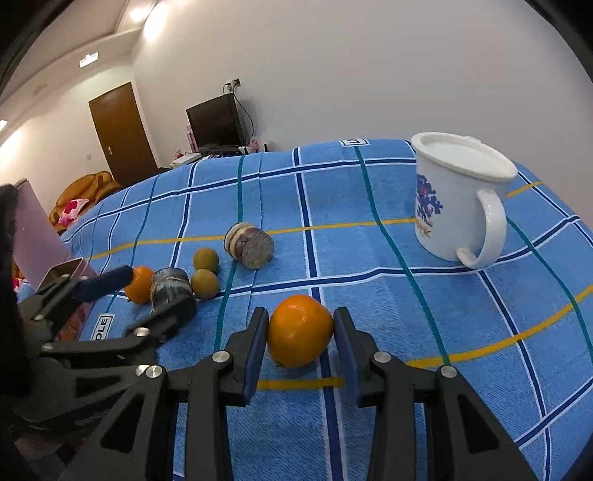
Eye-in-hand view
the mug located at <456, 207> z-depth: 13.8 cm
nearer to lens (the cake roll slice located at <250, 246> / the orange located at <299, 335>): the orange
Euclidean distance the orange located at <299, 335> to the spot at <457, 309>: 12.4 cm
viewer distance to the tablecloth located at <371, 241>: 20.8 cm
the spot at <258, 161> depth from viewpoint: 27.3 cm
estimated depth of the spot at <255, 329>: 9.5 cm
